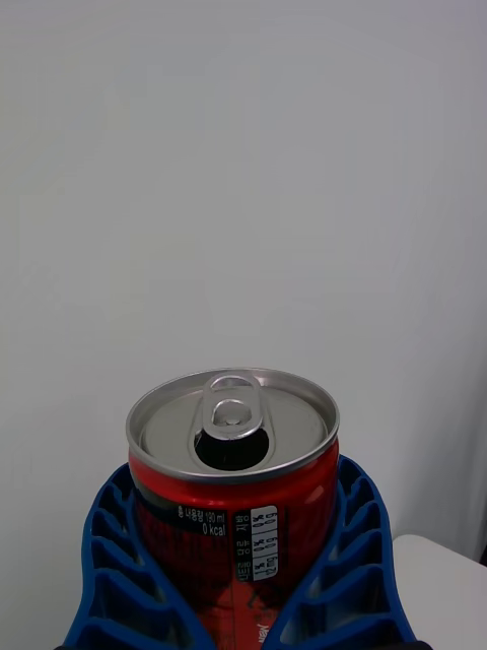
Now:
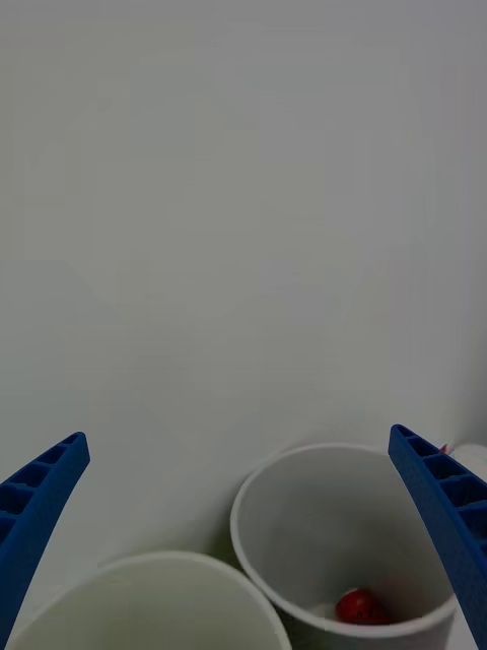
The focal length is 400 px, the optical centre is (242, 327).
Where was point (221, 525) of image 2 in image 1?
out of view
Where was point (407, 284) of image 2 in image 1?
[342, 339]
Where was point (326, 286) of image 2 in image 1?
[220, 342]
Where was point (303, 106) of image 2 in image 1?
[181, 31]
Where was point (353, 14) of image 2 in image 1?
out of view
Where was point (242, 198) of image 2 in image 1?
[42, 168]
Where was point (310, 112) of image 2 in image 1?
[195, 47]
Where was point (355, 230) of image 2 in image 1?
[270, 255]
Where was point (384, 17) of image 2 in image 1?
out of view
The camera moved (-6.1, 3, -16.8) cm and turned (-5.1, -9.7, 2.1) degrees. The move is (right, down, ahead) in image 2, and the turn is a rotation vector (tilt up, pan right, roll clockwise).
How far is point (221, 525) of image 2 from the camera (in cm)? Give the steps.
Match in image 1: out of view, so can't triangulate
Depth ~ 40.7 cm
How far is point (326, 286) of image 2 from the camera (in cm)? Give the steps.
Match in image 1: (220, 342)
Lens distortion: small
Corrected for the turn = (220, 342) rotated by (5.1, 9.7, -2.1) degrees = (288, 306)
Disparity in x = 288 - 326 = -38 px
Pixels from centre = 288 - 242 = 46 px
Depth = (focal length * move right - pixels from centre * move ahead) / disparity = (400 * (-6.1) - 46 * (-16.8)) / (-38) = (-2440 - (-772.8)) / (-38) = -1667.2 / (-38) = 43.9 cm
